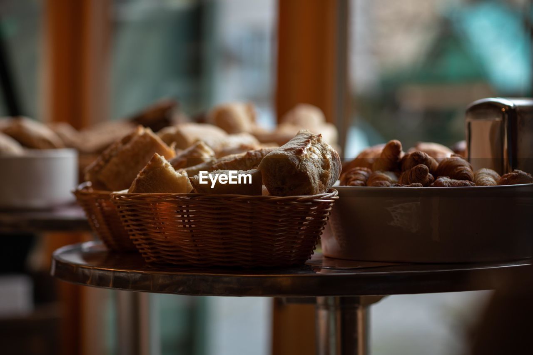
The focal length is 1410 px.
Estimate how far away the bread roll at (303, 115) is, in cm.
224.9
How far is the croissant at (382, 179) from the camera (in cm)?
149.5
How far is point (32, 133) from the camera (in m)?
2.083
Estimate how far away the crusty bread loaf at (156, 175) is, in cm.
145.5
